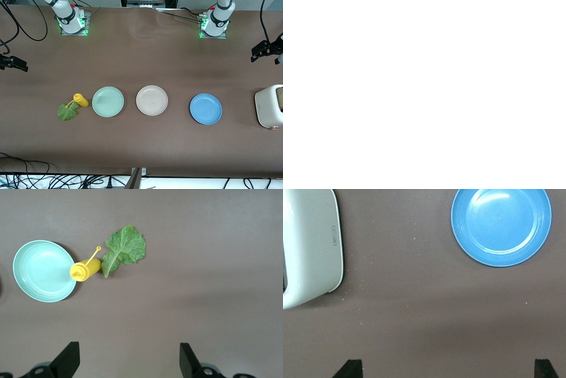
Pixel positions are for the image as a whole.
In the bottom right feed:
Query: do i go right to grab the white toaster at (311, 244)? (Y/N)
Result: N
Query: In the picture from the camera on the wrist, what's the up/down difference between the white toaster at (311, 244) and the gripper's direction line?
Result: up by 2.0 inches
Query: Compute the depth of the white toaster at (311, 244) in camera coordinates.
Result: about 18.6 inches
